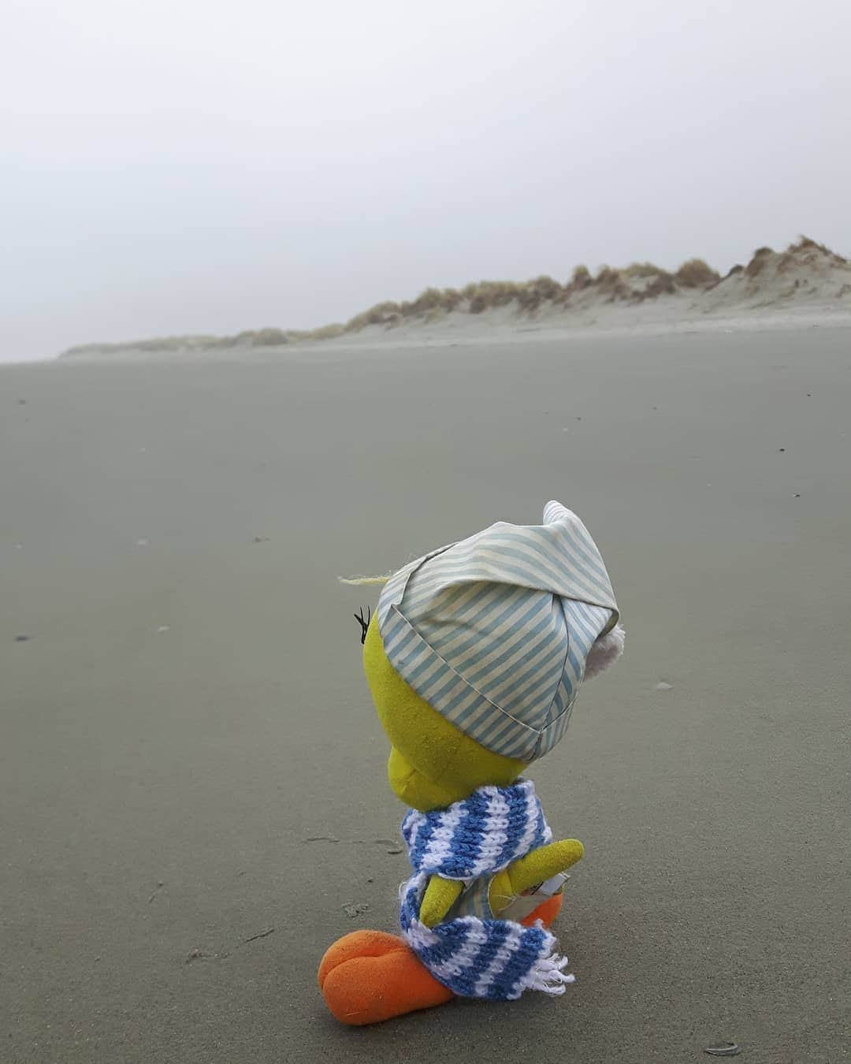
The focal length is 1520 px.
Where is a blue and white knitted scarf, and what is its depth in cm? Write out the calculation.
Location: (466, 861)
Opposite edges: (466, 799), (494, 999)
Apparent size = √((494 − 466)² + (999 − 799)²) = 202 px
Real size ≈ 9.8 cm
Depth = focal length × real size ÷ apparent size = 1520 × 9.8 ÷ 202 = 73.7 cm
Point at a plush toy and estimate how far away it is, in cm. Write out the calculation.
Location: (468, 762)
Opposite edges: (434, 1005), (553, 502)
Apparent size = √((553 − 434)² + (1005 − 502)²) = 517 px
Real size ≈ 25.1 cm
Depth = focal length × real size ÷ apparent size = 1520 × 25.1 ÷ 517 = 73.8 cm
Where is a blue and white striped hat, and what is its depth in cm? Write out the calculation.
Location: (501, 628)
Opposite edges: (444, 715), (577, 517)
Apparent size = √((577 − 444)² + (715 − 517)²) = 239 px
Real size ≈ 11.4 cm
Depth = focal length × real size ÷ apparent size = 1520 × 11.4 ÷ 239 = 72.5 cm
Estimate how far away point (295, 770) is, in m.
0.95
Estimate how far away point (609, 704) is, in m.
1.01
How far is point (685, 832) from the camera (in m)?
0.85
